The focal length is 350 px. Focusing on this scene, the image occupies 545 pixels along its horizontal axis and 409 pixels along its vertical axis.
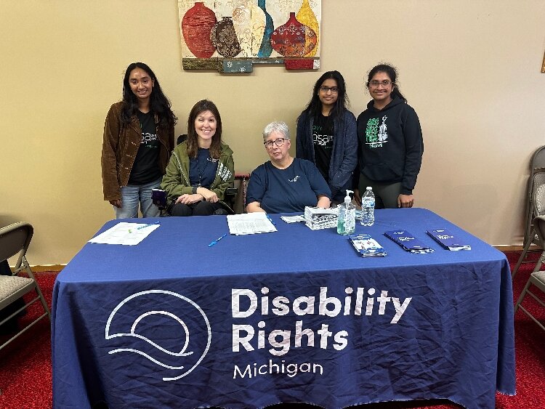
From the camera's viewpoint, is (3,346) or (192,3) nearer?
(3,346)

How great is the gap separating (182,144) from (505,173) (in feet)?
9.35

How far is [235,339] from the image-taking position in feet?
4.57

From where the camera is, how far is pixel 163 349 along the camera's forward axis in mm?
1375

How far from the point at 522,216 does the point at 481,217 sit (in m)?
0.39

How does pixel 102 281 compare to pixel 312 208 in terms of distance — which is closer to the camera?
pixel 102 281

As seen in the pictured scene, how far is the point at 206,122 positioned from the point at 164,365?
149 cm

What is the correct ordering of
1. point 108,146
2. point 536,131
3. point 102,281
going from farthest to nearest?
1. point 536,131
2. point 108,146
3. point 102,281

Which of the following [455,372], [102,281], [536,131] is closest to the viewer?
[102,281]

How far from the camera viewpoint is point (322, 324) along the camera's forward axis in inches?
55.6

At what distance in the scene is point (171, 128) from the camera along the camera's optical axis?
8.48 feet

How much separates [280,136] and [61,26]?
1.91 m

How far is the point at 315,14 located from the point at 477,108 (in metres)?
1.60

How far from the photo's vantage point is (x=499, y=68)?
116 inches

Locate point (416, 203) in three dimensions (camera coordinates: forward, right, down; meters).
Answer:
(3.20, 1.31, -0.01)

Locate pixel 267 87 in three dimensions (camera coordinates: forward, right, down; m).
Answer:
(2.82, -0.04, -0.95)

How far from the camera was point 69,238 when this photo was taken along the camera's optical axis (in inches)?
118

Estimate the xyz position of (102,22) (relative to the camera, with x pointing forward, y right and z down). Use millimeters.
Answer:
(2609, -1269, -1359)

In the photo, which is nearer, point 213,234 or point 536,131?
point 213,234

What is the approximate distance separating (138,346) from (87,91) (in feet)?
7.15

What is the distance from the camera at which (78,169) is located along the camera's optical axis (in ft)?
9.41

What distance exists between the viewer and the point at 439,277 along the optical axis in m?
1.39

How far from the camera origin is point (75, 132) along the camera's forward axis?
279 cm
